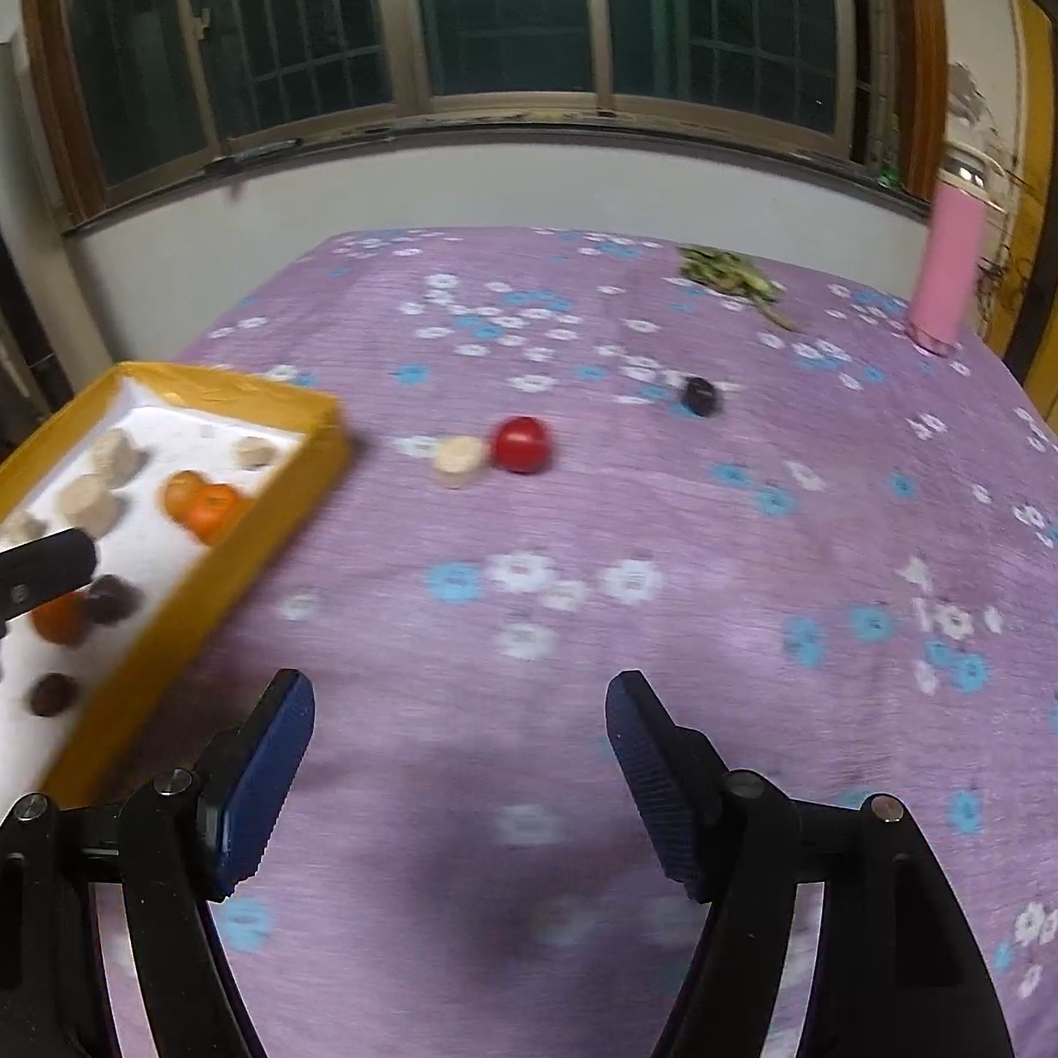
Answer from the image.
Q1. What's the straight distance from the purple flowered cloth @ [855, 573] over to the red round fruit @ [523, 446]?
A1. Measured in 3D, the distance from the purple flowered cloth @ [855, 573] to the red round fruit @ [523, 446] is 18.5cm.

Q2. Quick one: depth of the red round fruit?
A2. From where the picture was taken, the red round fruit is about 25.8cm away.

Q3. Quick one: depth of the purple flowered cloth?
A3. Relative to the camera, the purple flowered cloth sits at a depth of 20.7cm.

